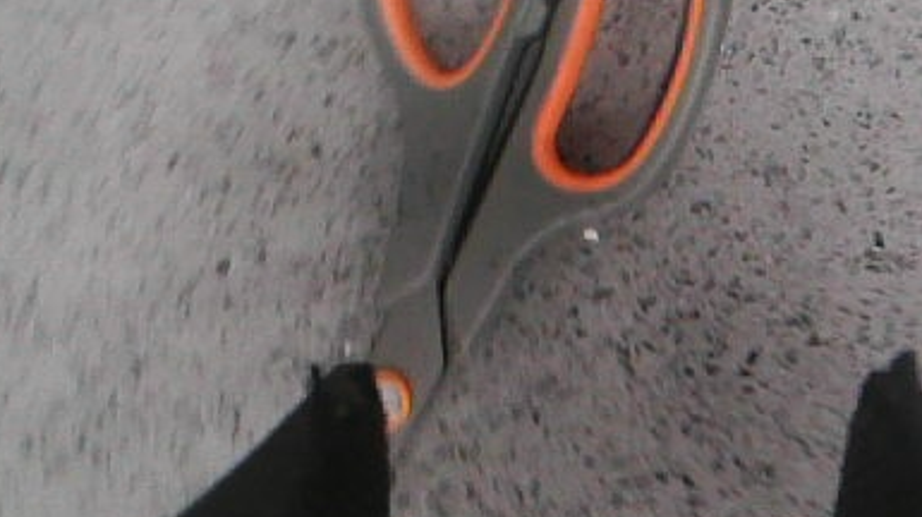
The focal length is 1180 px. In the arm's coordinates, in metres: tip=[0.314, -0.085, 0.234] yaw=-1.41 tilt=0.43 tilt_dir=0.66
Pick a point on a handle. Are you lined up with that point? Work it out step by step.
Handle: pixel (535, 195)
Spot straight below the gripper: (731, 294)
Offset right in the picture: about -0.038 m
Offset up in the picture: about 0.018 m
Picture right, in the arm's axes = (cos(yaw), sin(yaw)) = (cos(-1.41), sin(-1.41)) = (0.160, -0.987)
Picture up, in the arm's axes = (-sin(yaw), cos(yaw)) = (0.987, 0.160)
Move = offset right * picture right + offset up * picture up = -0.038 * (0.160, -0.987) + 0.018 * (0.987, 0.160) = (0.012, 0.040) m
New position = tip + move = (0.314, -0.085) + (0.012, 0.040) = (0.326, -0.045) m
Length of the move = sqrt(0.012^2 + 0.040^2) = 0.042 m
Lined up (within 0.02 m)? 0.042 >= 0.02, so no
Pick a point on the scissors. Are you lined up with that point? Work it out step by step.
Scissors: pixel (487, 178)
Spot straight below the gripper: (731, 294)
Offset right in the picture: about -0.049 m
Offset up in the picture: about 0.021 m
Picture right, in the arm's axes = (cos(yaw), sin(yaw)) = (cos(-1.41), sin(-1.41)) = (0.160, -0.987)
Picture up, in the arm's axes = (-sin(yaw), cos(yaw)) = (0.987, 0.160)
Move = offset right * picture right + offset up * picture up = -0.049 * (0.160, -0.987) + 0.021 * (0.987, 0.160) = (0.013, 0.052) m
New position = tip + move = (0.314, -0.085) + (0.013, 0.052) = (0.327, -0.033) m
Length of the move = sqrt(0.013^2 + 0.052^2) = 0.054 m
Lined up (within 0.02 m)? 0.054 >= 0.02, so no
